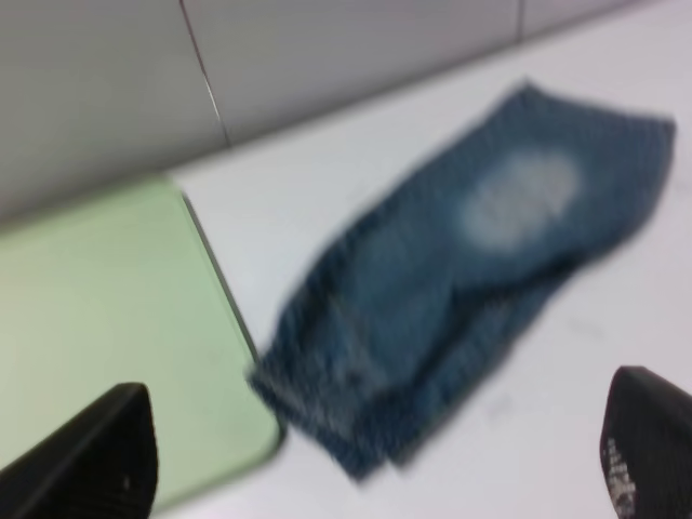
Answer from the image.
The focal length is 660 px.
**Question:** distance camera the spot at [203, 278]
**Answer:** Around 523mm.

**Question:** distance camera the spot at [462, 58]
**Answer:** Around 654mm.

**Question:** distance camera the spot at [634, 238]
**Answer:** Around 487mm.

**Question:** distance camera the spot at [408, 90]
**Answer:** Around 643mm.

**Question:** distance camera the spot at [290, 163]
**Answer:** Around 592mm.

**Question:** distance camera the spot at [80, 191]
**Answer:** Around 613mm.

